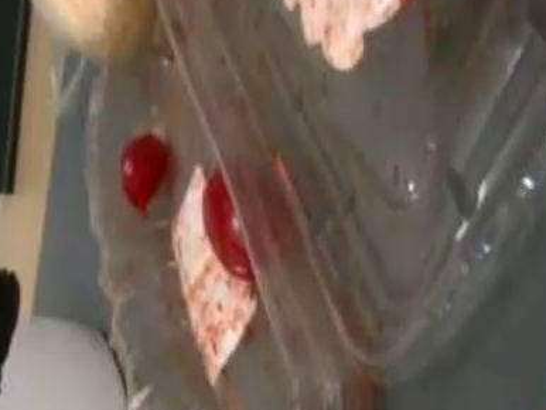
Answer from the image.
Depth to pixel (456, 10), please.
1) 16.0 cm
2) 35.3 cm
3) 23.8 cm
1)
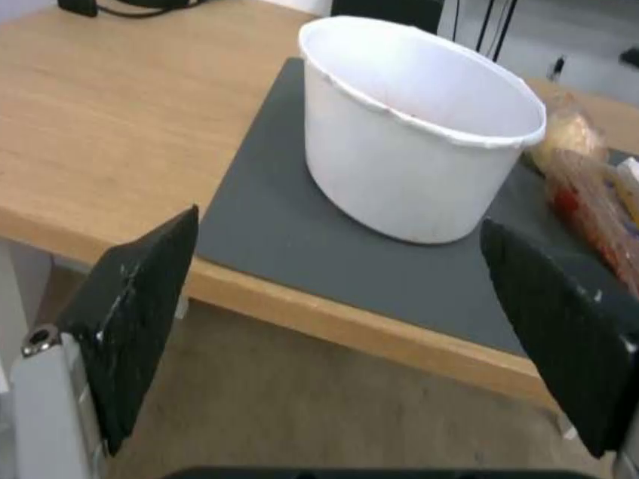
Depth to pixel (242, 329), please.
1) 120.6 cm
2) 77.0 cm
1)
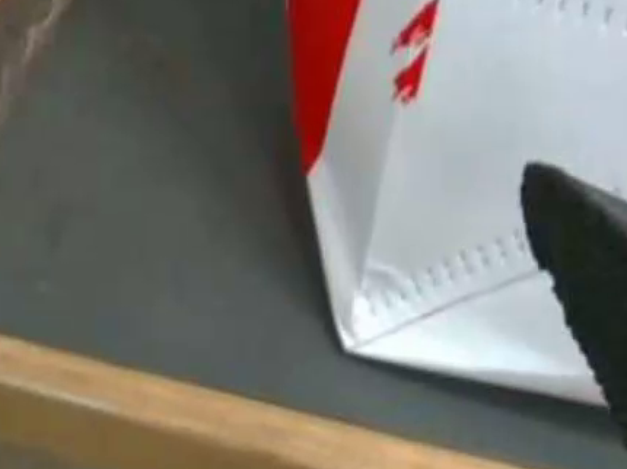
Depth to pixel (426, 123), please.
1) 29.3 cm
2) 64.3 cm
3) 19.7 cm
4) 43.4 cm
3)
